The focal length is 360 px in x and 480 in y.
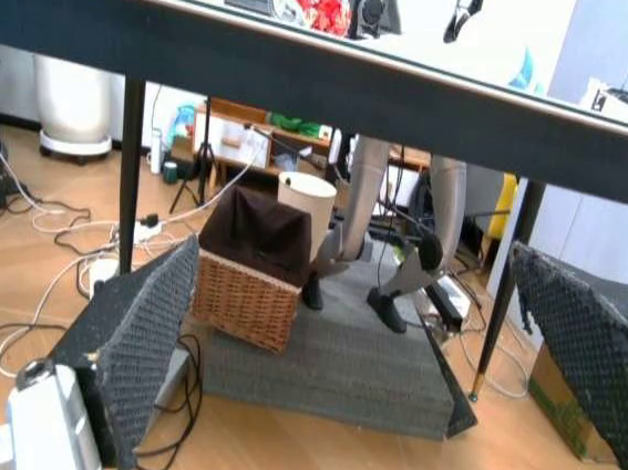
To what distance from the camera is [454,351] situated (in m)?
1.513

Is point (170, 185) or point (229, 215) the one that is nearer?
point (229, 215)

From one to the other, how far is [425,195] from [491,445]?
4.589ft

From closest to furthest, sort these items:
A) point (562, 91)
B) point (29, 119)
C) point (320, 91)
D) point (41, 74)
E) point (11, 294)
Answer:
point (320, 91), point (11, 294), point (562, 91), point (41, 74), point (29, 119)

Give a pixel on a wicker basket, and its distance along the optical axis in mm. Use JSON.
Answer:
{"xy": [246, 273], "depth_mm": 994}

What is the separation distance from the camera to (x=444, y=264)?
45.05 inches

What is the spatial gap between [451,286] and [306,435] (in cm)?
109.6

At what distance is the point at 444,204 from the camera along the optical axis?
1117 millimetres

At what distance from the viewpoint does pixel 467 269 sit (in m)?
2.205

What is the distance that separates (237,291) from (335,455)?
1.440 ft

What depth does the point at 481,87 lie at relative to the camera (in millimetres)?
251

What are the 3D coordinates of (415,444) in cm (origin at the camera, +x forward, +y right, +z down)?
(106.8, 31.2, 47.7)

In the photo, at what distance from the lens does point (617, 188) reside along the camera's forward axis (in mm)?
289

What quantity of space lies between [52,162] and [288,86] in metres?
2.434

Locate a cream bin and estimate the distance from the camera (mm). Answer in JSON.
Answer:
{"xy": [304, 208], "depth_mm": 1393}

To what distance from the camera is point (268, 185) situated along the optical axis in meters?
2.409

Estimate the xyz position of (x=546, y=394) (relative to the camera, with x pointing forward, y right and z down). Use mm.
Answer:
(1326, 884, 454)

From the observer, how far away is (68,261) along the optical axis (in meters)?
1.397

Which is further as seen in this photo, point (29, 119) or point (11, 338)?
point (29, 119)
